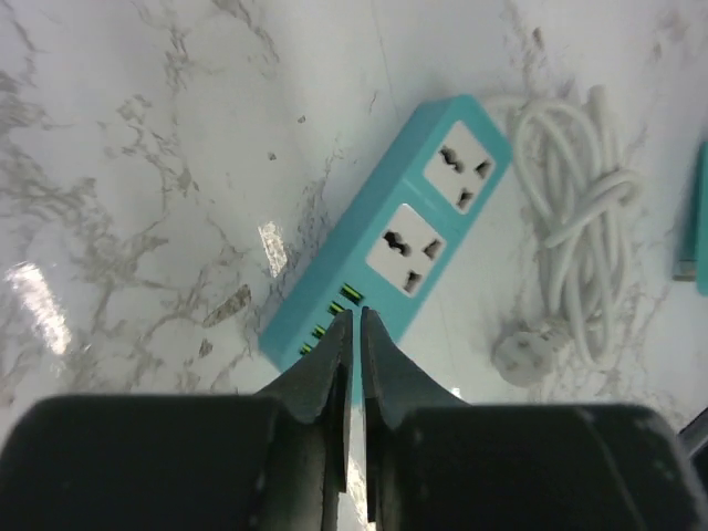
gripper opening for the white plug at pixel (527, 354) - 29 mm
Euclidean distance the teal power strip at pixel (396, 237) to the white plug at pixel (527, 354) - 129 mm
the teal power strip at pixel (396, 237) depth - 200 mm
